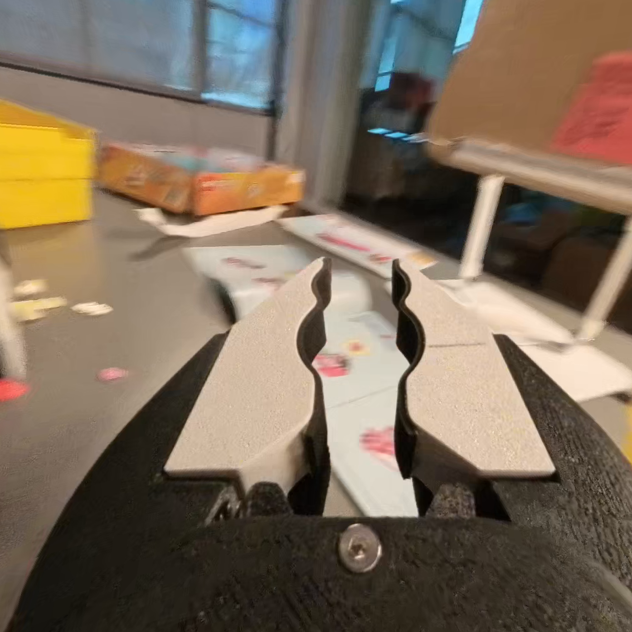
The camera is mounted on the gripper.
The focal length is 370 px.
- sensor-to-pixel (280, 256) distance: 0.46 metres
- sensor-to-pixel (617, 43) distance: 0.25 metres
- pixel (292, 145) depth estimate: 3.68 metres
